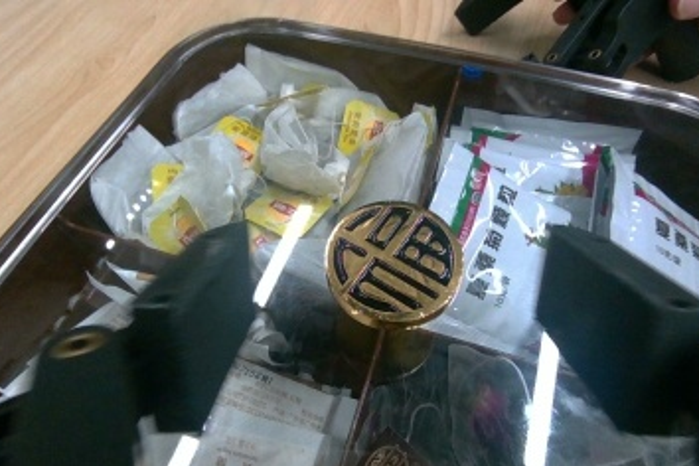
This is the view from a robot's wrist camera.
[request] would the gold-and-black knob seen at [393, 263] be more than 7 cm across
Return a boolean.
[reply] false
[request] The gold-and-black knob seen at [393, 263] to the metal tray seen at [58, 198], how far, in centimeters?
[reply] about 12.7 cm
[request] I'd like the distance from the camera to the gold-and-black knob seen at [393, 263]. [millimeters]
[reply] about 101 mm
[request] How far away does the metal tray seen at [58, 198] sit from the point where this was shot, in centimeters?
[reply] about 15.1 cm
